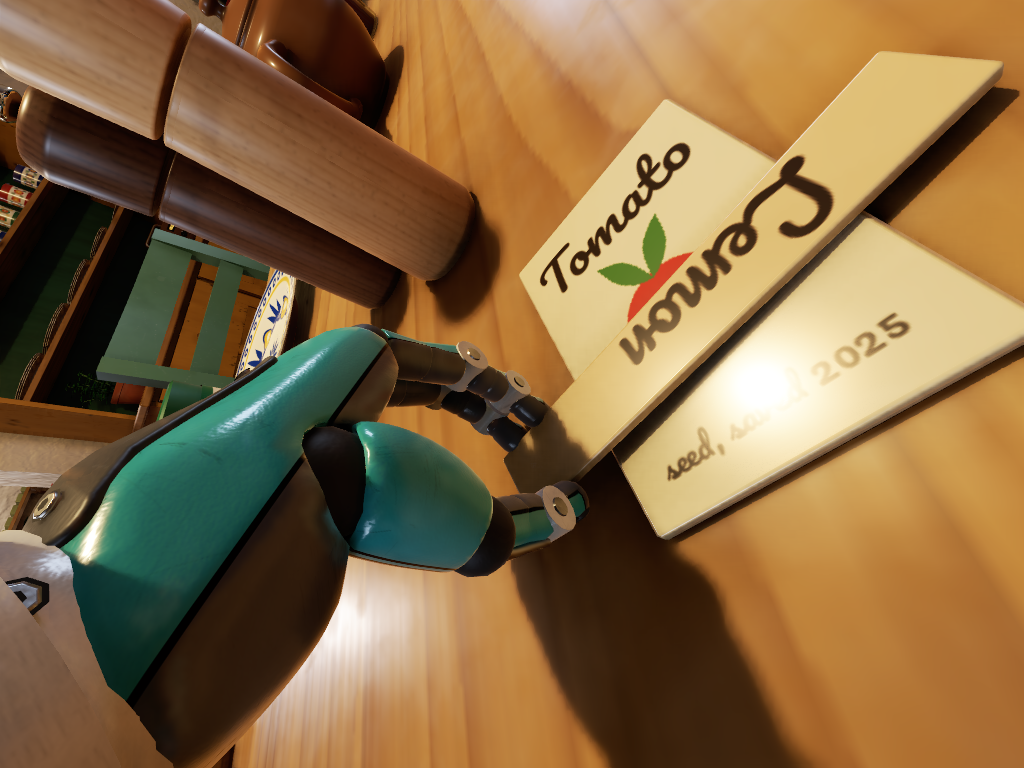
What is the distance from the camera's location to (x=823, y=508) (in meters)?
0.077

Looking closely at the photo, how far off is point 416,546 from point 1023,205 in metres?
0.115

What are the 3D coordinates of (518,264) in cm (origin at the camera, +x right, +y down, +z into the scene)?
(0.3, -5.1, 16.9)

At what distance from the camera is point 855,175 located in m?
0.078

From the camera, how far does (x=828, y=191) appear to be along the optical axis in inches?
3.19

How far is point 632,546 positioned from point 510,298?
4.17 inches

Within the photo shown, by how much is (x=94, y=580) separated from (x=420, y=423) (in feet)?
0.534

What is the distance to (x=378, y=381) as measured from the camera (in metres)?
0.072

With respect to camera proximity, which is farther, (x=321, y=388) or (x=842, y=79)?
(x=842, y=79)

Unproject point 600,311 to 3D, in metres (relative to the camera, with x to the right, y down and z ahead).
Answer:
(0.027, -0.023, 0.123)

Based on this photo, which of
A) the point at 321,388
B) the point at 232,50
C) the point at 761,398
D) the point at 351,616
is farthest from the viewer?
the point at 351,616

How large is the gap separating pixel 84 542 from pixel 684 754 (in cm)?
11.0

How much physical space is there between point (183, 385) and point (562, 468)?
29.0 centimetres

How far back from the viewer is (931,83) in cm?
7.4

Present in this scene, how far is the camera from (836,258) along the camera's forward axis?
0.081 metres

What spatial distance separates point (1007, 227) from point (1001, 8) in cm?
4.6

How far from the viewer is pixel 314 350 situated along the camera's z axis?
7.0 centimetres

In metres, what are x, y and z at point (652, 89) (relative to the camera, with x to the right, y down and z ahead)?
(0.048, -0.101, 0.136)

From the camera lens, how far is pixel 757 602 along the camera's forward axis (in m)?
0.081

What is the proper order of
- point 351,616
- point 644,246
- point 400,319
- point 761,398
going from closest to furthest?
point 761,398, point 644,246, point 351,616, point 400,319

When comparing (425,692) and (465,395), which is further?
(425,692)

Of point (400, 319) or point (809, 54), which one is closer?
point (809, 54)

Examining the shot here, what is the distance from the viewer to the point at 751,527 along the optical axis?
8.5 cm
